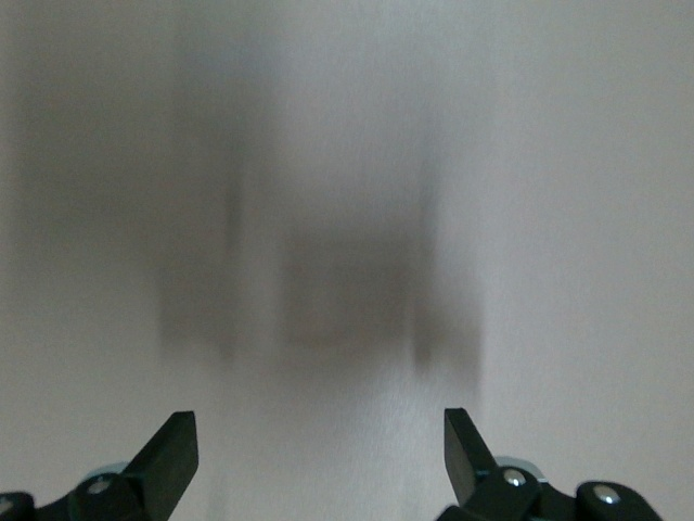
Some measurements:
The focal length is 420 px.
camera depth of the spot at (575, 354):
0.193 m
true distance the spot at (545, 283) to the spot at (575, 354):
0.035 m
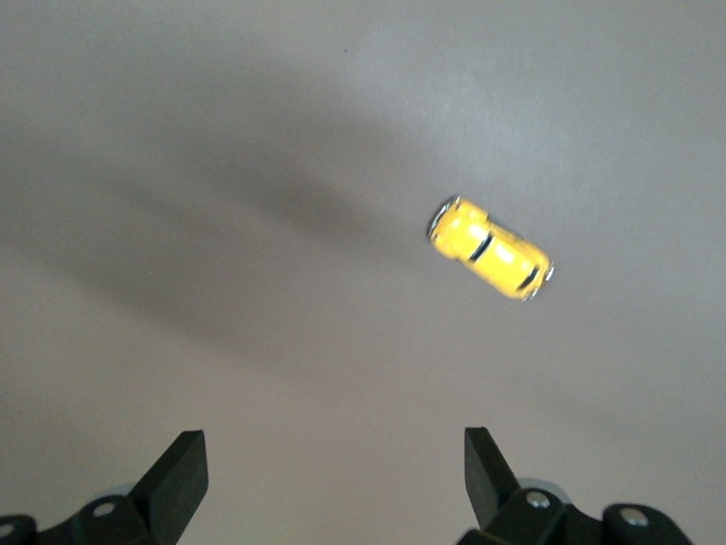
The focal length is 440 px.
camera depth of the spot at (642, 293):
0.383 m
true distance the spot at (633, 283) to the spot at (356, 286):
0.243 m
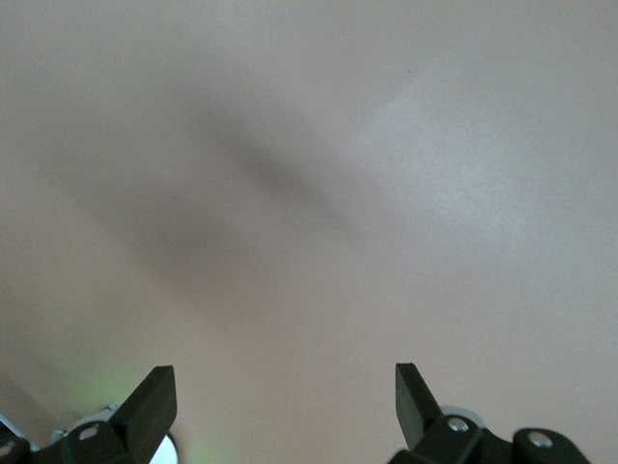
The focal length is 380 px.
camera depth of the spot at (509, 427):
0.506 m
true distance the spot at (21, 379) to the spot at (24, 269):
0.201 m
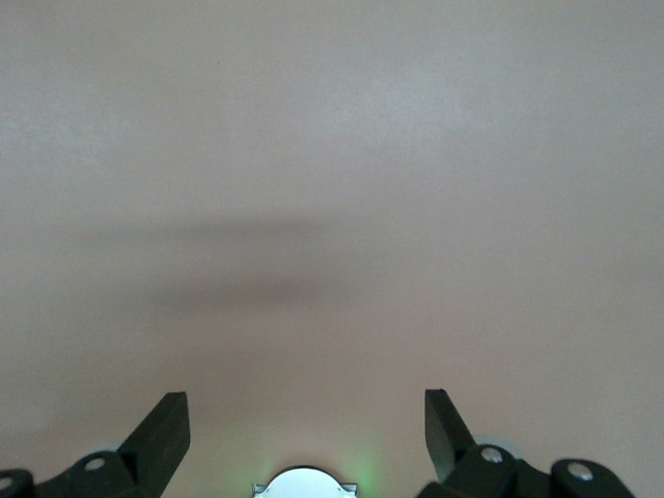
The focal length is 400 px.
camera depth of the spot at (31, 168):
0.576 m
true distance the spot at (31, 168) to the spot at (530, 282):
0.761 m
